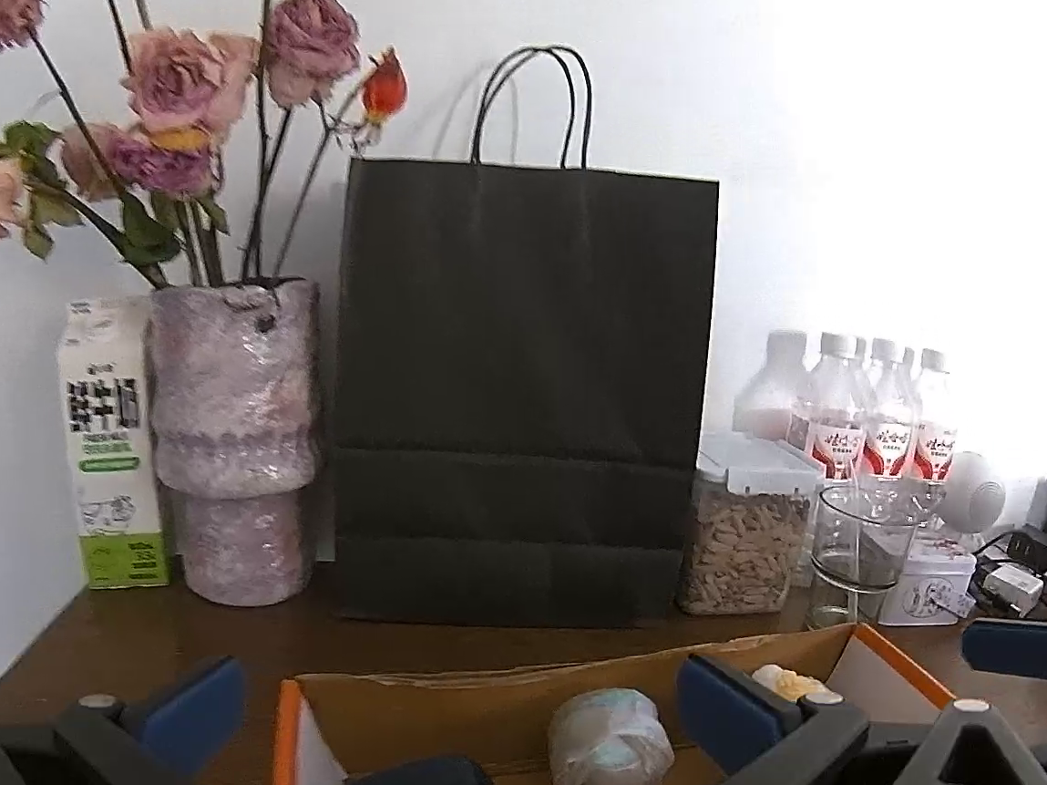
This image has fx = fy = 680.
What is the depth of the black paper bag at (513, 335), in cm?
45.8
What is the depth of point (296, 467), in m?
0.48
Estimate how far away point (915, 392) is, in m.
0.54
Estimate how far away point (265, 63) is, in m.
0.32
